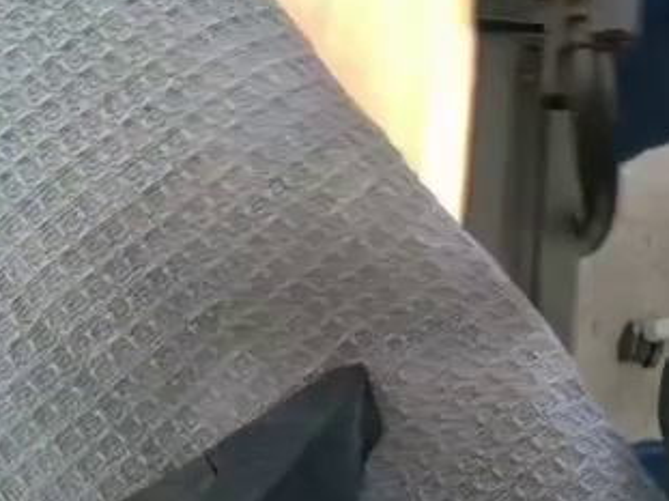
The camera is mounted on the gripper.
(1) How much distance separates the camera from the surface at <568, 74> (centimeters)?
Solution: Approx. 10.6 cm
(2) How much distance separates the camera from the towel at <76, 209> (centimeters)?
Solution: Approx. 10.8 cm
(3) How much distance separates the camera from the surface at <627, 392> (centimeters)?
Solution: Approx. 88.3 cm
